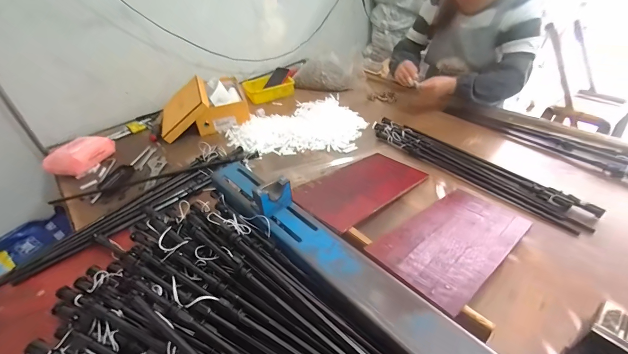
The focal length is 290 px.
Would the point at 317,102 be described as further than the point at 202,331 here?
Yes

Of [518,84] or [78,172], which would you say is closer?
[78,172]

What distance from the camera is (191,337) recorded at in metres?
0.426

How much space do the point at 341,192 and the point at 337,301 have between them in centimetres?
26.8

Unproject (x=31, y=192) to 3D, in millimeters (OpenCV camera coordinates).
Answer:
(-1202, 67, 1244)

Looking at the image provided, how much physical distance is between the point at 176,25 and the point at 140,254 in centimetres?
125.2

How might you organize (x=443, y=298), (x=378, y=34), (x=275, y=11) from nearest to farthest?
(x=443, y=298) < (x=275, y=11) < (x=378, y=34)

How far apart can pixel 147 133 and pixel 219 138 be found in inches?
11.40

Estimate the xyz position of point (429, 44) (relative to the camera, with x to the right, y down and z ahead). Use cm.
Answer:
(48.7, -55.9, 123.6)

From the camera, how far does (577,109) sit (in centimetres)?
170.3

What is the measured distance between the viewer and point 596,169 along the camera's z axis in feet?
2.504

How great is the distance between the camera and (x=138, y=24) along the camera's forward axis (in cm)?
127.5

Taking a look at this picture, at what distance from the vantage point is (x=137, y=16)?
49.11 inches

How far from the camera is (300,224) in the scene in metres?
0.561

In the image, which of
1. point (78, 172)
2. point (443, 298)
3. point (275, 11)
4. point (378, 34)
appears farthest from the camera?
point (378, 34)

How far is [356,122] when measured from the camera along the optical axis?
1.042 metres

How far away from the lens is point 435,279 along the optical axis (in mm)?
467

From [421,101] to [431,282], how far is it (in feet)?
2.454

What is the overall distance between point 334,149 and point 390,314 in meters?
0.591

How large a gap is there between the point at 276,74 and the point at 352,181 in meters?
0.813

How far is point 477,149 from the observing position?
2.957ft

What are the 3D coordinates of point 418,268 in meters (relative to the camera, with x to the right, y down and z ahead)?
(0.173, 0.152, 0.485)

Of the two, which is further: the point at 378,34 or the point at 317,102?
the point at 378,34
